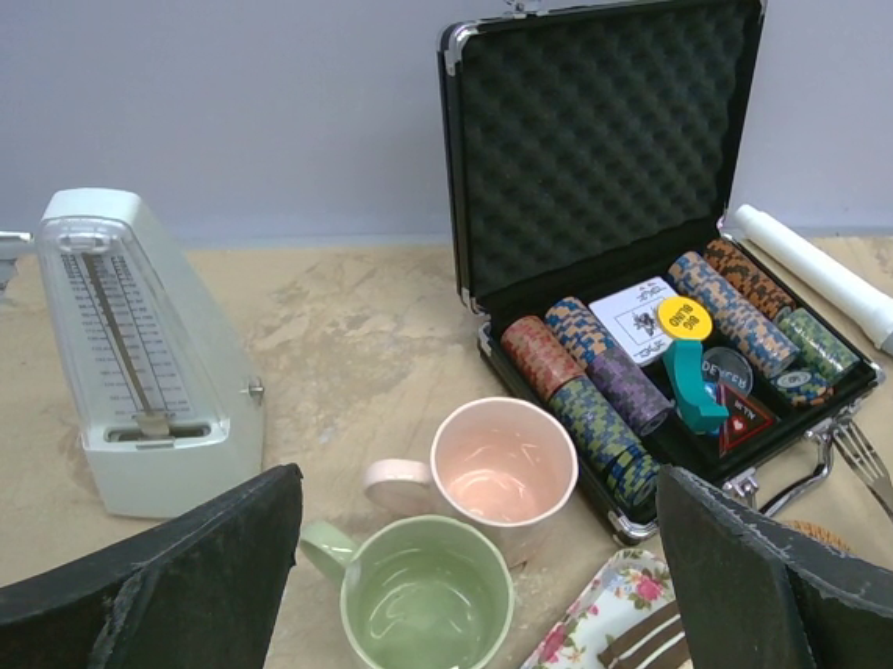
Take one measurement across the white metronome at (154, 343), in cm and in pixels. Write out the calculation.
True size: about 9.2 cm
Edges: (63, 368), (228, 324)
Size in the image = sqrt((228 - 63)^2 + (368 - 324)^2) = 171 px
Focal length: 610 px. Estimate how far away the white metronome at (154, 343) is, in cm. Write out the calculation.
Distance = focal length * true size / size in the image = 610 * 9.2 / 171 = 32.8 cm
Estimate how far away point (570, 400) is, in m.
0.450
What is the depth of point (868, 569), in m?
0.084
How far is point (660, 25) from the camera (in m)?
0.456
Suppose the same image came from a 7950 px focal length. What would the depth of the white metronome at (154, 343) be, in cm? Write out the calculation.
Distance = focal length * true size / size in the image = 7950 * 9.2 / 171 = 427.7 cm
